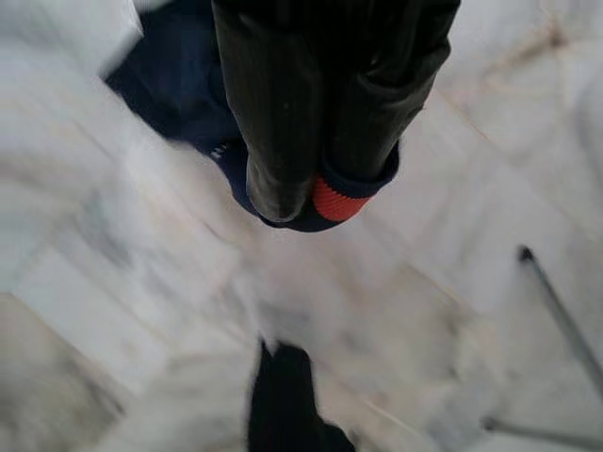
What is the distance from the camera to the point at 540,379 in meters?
0.891

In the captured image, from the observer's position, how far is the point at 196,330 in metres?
0.697

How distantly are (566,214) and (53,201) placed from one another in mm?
997

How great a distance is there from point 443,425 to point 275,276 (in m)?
0.557

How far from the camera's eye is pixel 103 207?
0.617m

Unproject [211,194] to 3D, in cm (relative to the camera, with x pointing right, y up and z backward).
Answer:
(-15.3, 6.0, -64.0)

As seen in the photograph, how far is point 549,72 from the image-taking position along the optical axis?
693mm

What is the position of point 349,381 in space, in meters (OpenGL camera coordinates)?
(0.101, -0.325, -0.801)

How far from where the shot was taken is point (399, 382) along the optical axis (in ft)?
2.705

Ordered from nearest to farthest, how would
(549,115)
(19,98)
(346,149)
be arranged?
(346,149)
(19,98)
(549,115)

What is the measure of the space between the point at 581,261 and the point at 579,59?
43.1 centimetres

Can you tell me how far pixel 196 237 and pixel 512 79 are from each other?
24.94 inches

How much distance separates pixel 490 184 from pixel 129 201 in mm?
668

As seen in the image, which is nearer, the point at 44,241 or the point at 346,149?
the point at 346,149

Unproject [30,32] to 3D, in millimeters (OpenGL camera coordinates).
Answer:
(-389, 283, -539)

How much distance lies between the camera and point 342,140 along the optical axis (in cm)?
6.3

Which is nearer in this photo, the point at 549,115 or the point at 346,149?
the point at 346,149

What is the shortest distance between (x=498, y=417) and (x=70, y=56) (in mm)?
1131

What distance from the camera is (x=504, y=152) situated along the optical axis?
0.723m

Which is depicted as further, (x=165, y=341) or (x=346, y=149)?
(x=165, y=341)

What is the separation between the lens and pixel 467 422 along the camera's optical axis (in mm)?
879

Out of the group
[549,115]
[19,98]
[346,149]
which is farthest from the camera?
[549,115]

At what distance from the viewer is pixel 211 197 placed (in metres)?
0.641
